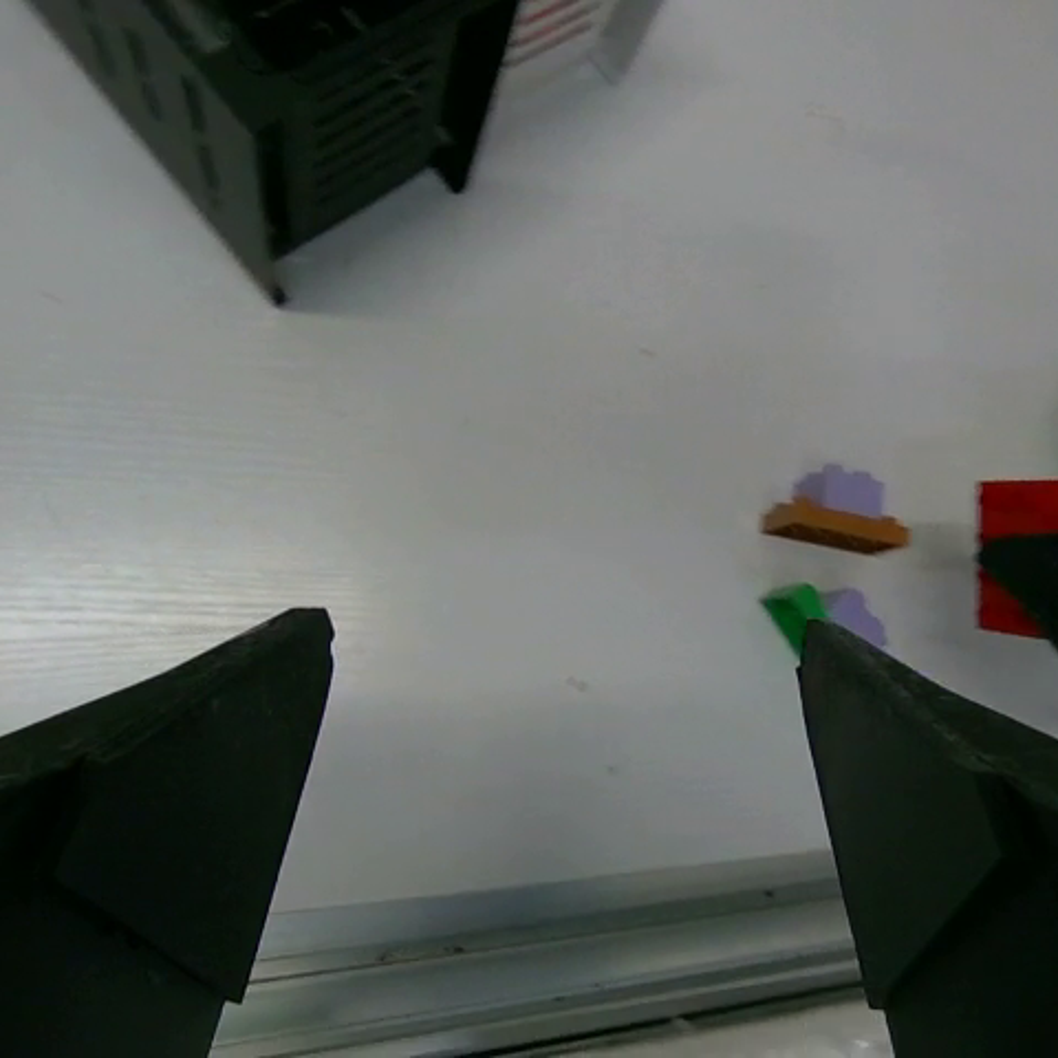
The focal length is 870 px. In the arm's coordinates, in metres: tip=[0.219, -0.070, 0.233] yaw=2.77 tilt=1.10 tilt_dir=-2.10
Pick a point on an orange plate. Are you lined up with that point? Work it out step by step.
Orange plate: pixel (832, 527)
Spot straight below the gripper: (418, 676)
Offset right in the picture: about 0.183 m
Offset up in the picture: about 0.071 m
Picture right, in the arm's axes = (cos(yaw), sin(yaw)) = (cos(2.77), sin(2.77)) = (-0.932, 0.363)
Picture up, in the arm's axes = (-sin(yaw), cos(yaw)) = (-0.363, -0.932)
Move = offset right * picture right + offset up * picture up = 0.183 * (-0.932, 0.363) + 0.071 * (-0.363, -0.932) = (-0.196, 0.000) m
Target = tip + move = (0.219, -0.070) + (-0.196, 0.000) = (0.023, -0.070) m
Length of the move = sqrt((-0.196)^2 + 0.000^2) = 0.196 m
Lined up (within 0.02 m)? 0.196 >= 0.02, so no
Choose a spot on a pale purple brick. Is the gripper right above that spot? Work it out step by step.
Pale purple brick: pixel (840, 486)
Spot straight below the gripper: (418, 676)
Offset right in the picture: about 0.187 m
Offset up in the picture: about 0.090 m
Picture right, in the arm's axes = (cos(yaw), sin(yaw)) = (cos(2.77), sin(2.77)) = (-0.932, 0.363)
Picture up, in the arm's axes = (-sin(yaw), cos(yaw)) = (-0.363, -0.932)
Move = offset right * picture right + offset up * picture up = 0.187 * (-0.932, 0.363) + 0.090 * (-0.363, -0.932) = (-0.207, -0.016) m
Target = tip + move = (0.219, -0.070) + (-0.207, -0.016) = (0.012, -0.086) m
Length of the move = sqrt((-0.207)^2 + (-0.016)^2) = 0.208 m
Lined up (within 0.02 m)? 0.208 >= 0.02, so no
